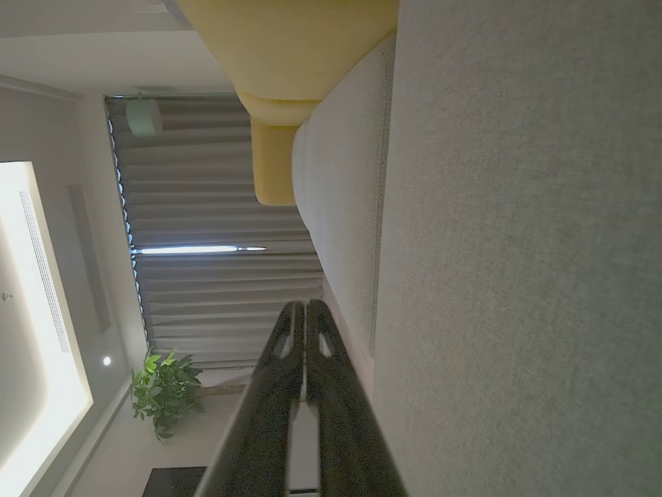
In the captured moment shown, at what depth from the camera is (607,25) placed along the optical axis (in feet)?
0.443

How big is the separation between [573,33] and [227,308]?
13.057ft

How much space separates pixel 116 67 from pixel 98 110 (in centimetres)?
131.0

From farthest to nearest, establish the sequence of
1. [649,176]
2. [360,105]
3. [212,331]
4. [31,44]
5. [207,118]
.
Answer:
[212,331] → [207,118] → [31,44] → [360,105] → [649,176]

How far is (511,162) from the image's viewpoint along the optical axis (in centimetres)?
18.3

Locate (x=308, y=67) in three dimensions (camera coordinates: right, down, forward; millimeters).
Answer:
(-55, -419, 878)

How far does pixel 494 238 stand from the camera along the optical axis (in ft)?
0.630

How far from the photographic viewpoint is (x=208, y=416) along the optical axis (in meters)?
3.260

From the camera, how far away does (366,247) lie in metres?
0.626

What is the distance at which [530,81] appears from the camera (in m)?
0.172

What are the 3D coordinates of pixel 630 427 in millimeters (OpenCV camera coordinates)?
(102, 60, 121)

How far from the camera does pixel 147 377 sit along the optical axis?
3159 millimetres

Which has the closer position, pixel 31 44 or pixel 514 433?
pixel 514 433

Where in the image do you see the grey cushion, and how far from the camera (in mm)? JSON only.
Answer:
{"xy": [565, 284], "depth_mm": 149}

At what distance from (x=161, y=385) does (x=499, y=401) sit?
3509 millimetres

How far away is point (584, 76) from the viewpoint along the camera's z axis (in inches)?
5.67

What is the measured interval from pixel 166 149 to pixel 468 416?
3.720 m

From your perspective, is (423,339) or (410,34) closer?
(423,339)
